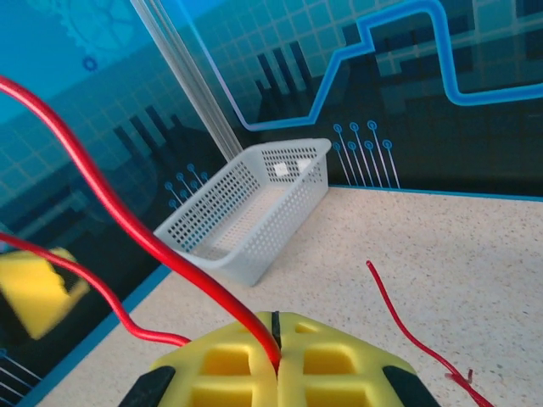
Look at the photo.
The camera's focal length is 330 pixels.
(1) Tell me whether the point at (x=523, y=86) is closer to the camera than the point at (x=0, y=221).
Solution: yes
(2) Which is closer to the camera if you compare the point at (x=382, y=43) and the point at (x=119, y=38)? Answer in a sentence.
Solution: Pretty sure it's the point at (x=382, y=43).
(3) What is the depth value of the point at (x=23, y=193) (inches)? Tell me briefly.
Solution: Around 24 in.
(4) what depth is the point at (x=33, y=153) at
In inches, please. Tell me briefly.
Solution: Depth: 24 in.
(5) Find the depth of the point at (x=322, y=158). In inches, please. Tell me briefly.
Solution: 25 in, roughly.
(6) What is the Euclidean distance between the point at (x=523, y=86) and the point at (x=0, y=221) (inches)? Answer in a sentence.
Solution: It comes to 33 in.
